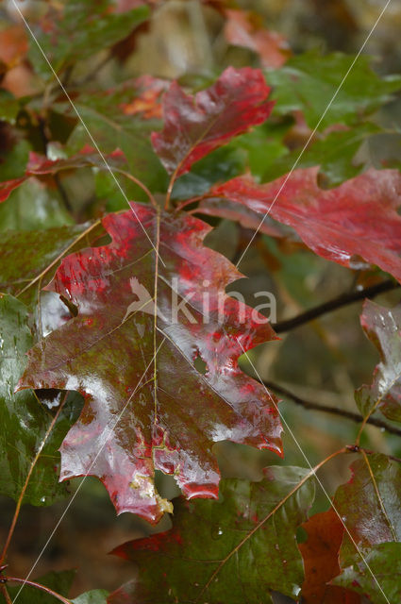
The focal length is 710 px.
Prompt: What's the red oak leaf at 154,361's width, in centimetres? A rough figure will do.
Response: about 12cm

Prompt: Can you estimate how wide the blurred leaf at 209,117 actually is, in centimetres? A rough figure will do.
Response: about 5cm

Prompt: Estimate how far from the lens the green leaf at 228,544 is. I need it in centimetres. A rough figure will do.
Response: about 36cm

